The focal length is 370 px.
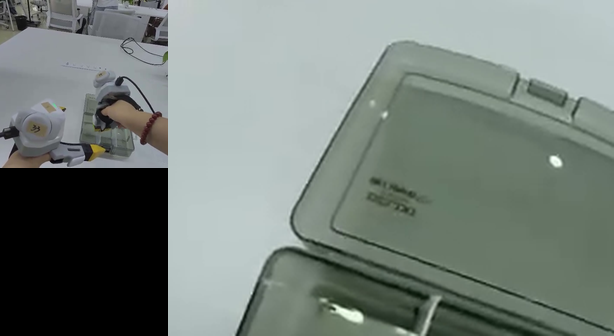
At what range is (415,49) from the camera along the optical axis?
180 mm

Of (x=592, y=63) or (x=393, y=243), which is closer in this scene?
(x=393, y=243)

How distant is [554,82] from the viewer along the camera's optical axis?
21.1cm

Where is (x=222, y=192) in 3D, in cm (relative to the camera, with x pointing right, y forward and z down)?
(-8.9, 18.0, 1.0)

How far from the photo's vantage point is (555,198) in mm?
142

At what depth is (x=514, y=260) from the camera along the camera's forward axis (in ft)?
0.415

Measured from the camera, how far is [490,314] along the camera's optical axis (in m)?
0.109

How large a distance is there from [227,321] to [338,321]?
2.13 inches

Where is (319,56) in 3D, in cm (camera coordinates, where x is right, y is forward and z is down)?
(-4.4, 22.6, -7.4)

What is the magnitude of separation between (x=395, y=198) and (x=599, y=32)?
228mm

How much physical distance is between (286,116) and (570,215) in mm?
154

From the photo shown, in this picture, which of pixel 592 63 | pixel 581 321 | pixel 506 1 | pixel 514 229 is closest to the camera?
pixel 581 321

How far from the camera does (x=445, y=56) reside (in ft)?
0.585

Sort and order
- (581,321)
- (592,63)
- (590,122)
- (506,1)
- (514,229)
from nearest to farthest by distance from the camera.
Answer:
1. (581,321)
2. (514,229)
3. (590,122)
4. (592,63)
5. (506,1)

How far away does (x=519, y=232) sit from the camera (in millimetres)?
134

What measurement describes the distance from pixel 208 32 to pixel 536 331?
0.969 ft

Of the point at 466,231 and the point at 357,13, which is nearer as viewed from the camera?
the point at 466,231

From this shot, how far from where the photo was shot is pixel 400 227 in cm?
13.4

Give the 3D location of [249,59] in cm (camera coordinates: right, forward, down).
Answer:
(-9.2, 23.1, -7.9)

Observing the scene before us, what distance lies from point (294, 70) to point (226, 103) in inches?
1.86

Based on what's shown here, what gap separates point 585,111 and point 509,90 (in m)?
0.039

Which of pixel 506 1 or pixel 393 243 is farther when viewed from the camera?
pixel 506 1

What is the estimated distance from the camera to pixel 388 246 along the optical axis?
12.9cm
